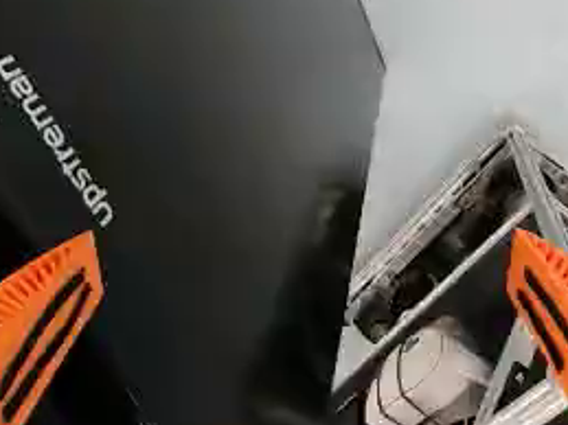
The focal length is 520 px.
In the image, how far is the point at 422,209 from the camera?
97.3 cm

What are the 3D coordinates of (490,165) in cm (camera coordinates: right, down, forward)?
(34.6, -8.0, 86.6)

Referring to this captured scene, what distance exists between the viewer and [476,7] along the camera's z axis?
78.9 centimetres

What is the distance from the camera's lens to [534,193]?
647 mm

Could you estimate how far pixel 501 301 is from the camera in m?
0.696

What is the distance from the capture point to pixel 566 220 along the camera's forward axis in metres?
0.637

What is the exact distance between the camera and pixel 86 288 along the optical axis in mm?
183

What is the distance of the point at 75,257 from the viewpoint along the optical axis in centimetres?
17.4

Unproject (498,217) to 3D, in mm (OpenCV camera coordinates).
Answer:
(348, 7, 847)

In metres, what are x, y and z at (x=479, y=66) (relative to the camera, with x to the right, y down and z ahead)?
(0.328, -0.244, 0.840)

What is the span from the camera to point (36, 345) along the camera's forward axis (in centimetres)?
15.3

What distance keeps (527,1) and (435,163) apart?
32.1 centimetres

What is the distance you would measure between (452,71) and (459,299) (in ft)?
1.246

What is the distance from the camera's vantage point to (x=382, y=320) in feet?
3.401
